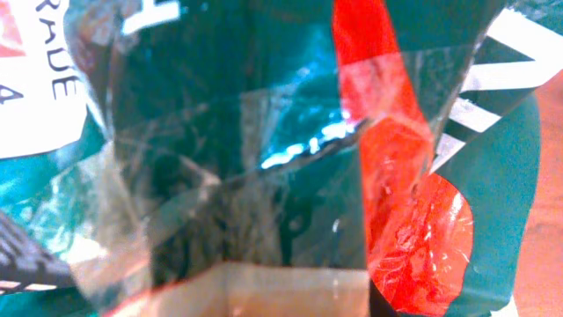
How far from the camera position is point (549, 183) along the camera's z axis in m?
0.519

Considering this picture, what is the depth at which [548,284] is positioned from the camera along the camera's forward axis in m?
0.482

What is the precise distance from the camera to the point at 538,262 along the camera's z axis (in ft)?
1.597

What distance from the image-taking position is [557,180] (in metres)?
0.523

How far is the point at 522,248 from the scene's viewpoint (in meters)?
0.487

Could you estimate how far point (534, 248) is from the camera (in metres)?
0.490

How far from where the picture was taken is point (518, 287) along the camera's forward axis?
0.473 m

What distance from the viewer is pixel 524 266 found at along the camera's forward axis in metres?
0.482

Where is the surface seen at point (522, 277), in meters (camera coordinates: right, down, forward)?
(0.412, 0.203, 0.477)

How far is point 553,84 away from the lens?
0.561 metres
